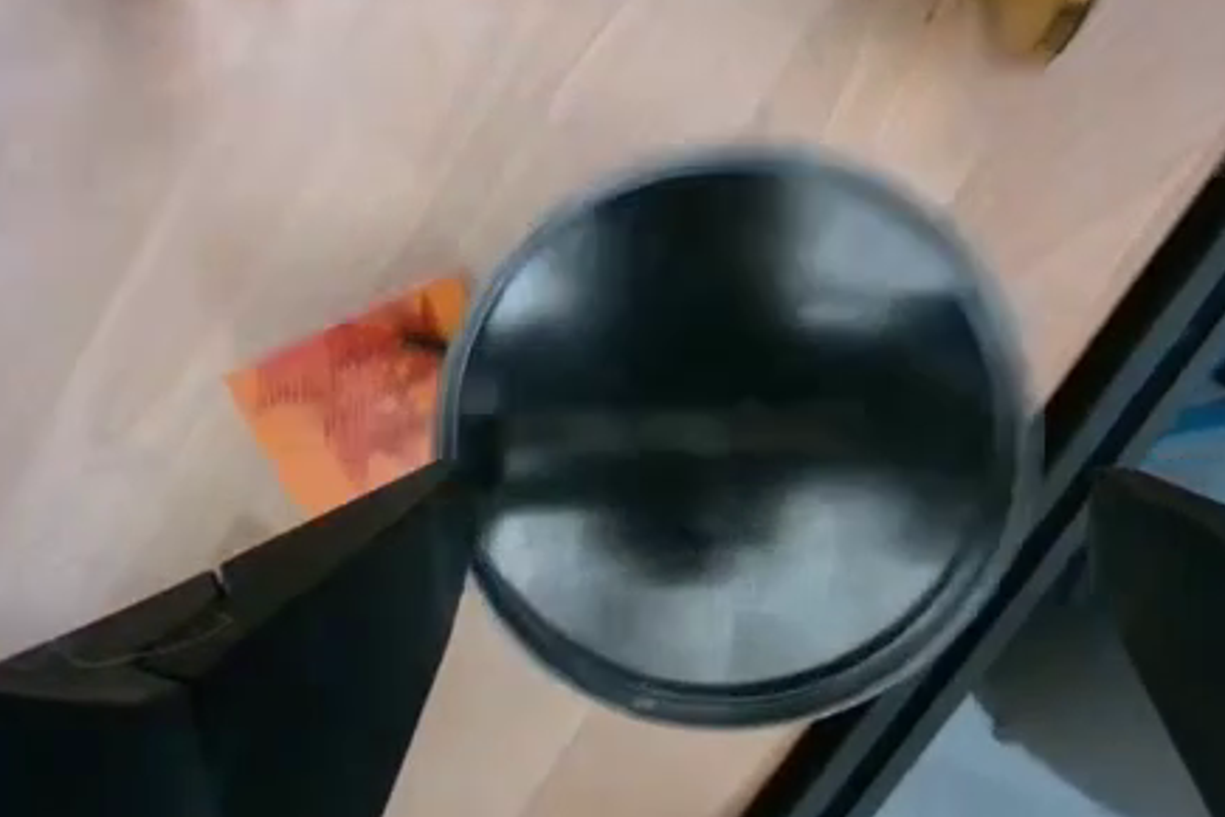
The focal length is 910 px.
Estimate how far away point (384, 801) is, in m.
0.086
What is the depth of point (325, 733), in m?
0.074
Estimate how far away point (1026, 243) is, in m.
0.214
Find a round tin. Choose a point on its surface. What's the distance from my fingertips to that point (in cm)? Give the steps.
Where the fingertips would meet: pixel (777, 503), depth ≈ 11.0 cm
Round tin: pixel (736, 477), depth ≈ 12.1 cm
Ahead = object depth − fingertip depth = 12.1 − 11.0 = 1.1 cm
Right of the fingertips ≈ -0.4 cm
Down from the fingertips ≈ -0.1 cm
Straight-line distance = √(ahead² + right² + down²) = √(1.1² + (-0.4)² + (-0.1)²) = 1.2 cm
